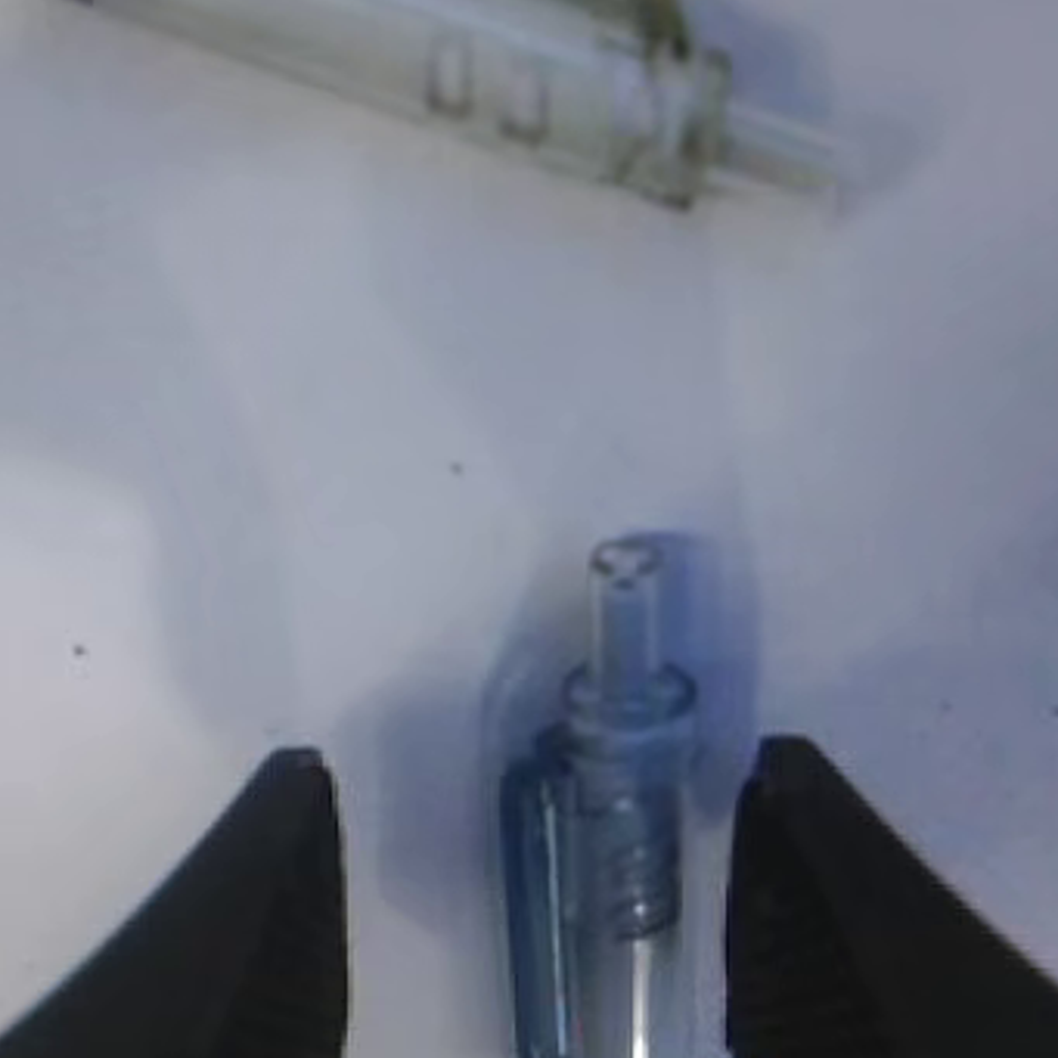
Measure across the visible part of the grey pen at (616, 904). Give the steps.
Real size ~ 1.5 cm
Opposite edges: (507, 904), (684, 904)
Apparent size = 684 - 507 = 177 px
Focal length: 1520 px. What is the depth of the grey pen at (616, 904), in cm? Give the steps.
Distance from the camera = focal length * real size / apparent size = 1520 * 1.5 / 177 = 12.9 cm
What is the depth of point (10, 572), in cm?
12.4
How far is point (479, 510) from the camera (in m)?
0.12
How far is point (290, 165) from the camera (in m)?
0.11
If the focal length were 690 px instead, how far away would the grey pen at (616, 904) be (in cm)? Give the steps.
Distance from the camera = focal length * real size / apparent size = 690 * 1.5 / 177 = 5.8 cm
